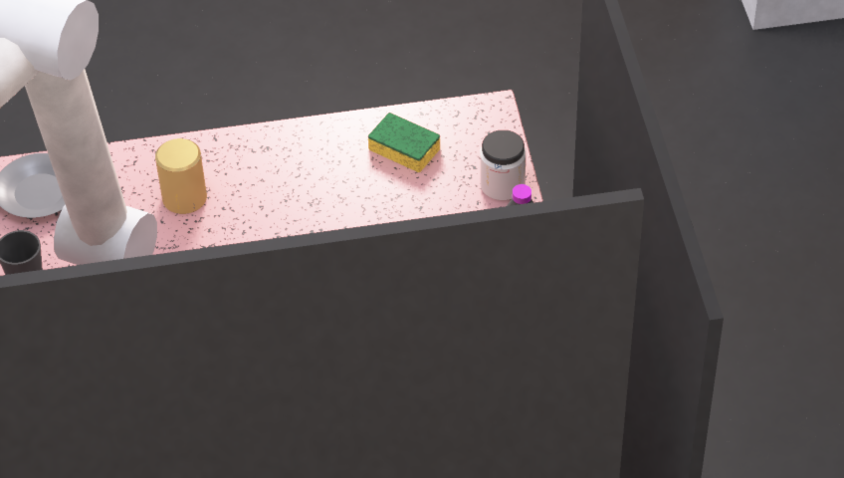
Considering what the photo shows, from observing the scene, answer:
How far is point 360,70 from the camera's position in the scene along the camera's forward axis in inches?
184.21

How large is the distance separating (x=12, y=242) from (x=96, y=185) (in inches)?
13.54

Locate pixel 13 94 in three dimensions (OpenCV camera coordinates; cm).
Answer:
(-54.3, -19.2, 279.0)

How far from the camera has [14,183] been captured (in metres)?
3.50

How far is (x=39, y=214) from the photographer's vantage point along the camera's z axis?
135.20 inches

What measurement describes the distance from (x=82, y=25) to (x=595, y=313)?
2.582 ft

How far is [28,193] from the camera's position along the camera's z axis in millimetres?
3483

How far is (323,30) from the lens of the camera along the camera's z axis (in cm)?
476.6

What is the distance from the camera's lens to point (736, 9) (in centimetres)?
478.4

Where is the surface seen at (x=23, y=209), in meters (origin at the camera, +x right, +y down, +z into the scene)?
(-0.656, -0.048, 3.455)

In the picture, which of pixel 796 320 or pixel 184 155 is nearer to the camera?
pixel 184 155

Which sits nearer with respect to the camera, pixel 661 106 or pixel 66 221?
pixel 66 221

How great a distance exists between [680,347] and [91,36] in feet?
3.21

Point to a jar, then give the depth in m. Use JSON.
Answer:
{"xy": [502, 163], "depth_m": 3.389}

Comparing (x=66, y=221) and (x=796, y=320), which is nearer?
(x=66, y=221)

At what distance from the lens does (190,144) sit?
340.3 cm

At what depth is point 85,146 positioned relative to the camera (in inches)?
116.11

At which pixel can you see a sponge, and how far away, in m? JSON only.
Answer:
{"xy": [404, 141], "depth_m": 3.501}

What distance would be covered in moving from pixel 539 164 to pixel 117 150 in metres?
1.21
